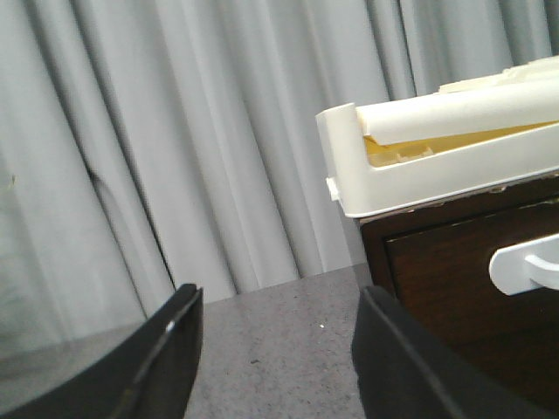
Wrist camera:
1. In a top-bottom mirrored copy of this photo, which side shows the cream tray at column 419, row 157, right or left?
right
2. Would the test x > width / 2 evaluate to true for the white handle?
yes
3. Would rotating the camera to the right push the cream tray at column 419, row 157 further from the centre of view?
no
